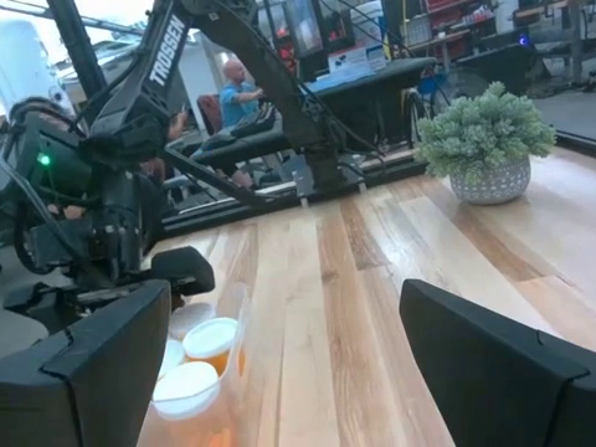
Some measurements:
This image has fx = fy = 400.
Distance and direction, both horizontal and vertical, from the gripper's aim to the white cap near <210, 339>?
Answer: left 0.040 meters / down 0.130 meters
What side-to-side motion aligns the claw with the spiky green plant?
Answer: right 0.261 meters
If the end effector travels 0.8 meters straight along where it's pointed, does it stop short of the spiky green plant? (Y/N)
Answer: N
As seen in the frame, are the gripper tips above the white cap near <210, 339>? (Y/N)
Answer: Y
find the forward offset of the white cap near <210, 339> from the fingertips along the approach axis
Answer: 0.158 meters
